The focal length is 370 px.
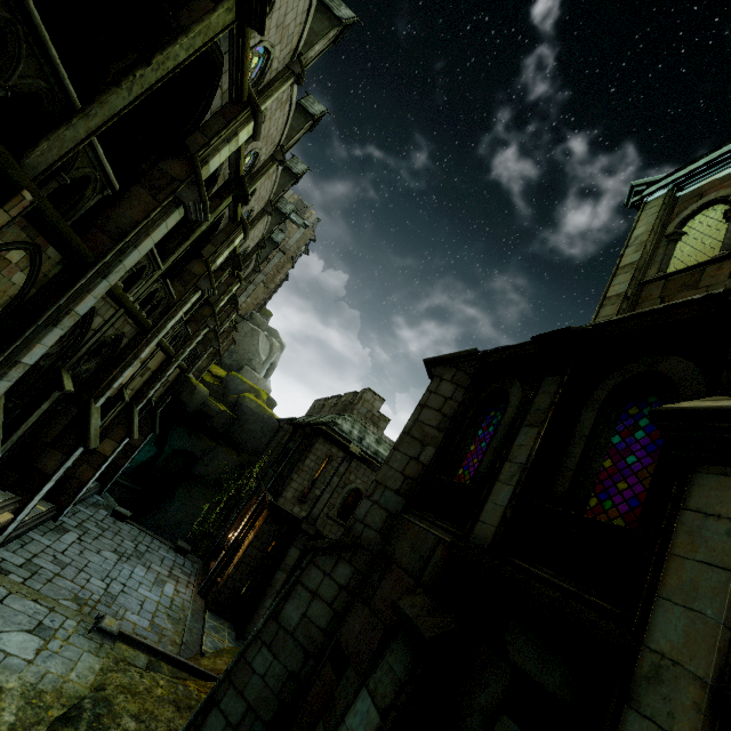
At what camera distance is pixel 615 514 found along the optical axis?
24.0ft

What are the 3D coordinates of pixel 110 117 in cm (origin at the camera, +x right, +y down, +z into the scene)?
(-400, -389, 572)

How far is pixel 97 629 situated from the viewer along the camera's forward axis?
8.45 metres

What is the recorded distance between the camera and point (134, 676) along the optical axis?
7.77m

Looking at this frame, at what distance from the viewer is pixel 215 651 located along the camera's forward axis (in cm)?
1398

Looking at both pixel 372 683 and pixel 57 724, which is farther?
pixel 57 724

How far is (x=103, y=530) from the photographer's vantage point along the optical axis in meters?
18.1

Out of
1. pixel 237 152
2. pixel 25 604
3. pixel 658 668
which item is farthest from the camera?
pixel 237 152

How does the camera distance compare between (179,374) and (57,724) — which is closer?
(57,724)

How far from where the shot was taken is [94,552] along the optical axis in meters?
15.8

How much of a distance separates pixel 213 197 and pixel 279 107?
10.6 meters

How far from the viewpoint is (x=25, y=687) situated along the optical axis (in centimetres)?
638

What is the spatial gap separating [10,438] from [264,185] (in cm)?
2102

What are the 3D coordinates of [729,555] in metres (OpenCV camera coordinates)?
(2.37, 1.24, 2.38)

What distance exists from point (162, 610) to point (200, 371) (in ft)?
61.0

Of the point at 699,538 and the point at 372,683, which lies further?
the point at 372,683

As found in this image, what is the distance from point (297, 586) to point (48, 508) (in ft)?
51.2

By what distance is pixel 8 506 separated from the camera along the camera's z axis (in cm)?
1067

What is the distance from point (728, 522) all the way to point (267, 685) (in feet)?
21.1

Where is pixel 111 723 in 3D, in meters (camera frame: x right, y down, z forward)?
(-4.54, 6.40, 6.54)

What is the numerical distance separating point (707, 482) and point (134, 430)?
2027cm

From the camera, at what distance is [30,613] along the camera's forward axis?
7.87 meters

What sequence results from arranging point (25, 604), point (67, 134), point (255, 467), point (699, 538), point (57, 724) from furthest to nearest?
point (255, 467) → point (25, 604) → point (57, 724) → point (67, 134) → point (699, 538)
